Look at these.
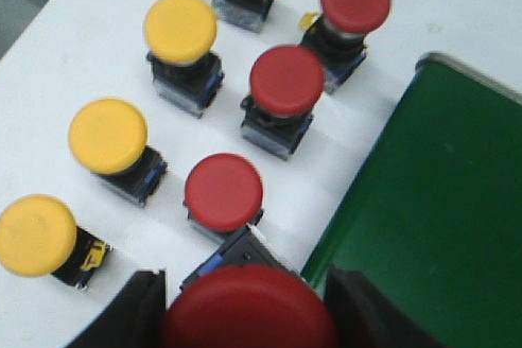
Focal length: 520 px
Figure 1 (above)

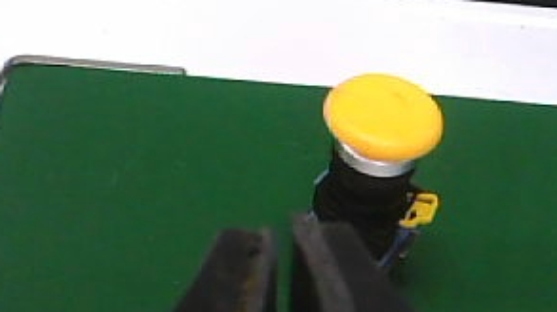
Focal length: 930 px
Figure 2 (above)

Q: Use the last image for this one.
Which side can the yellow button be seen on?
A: right
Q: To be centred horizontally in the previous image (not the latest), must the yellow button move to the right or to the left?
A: right
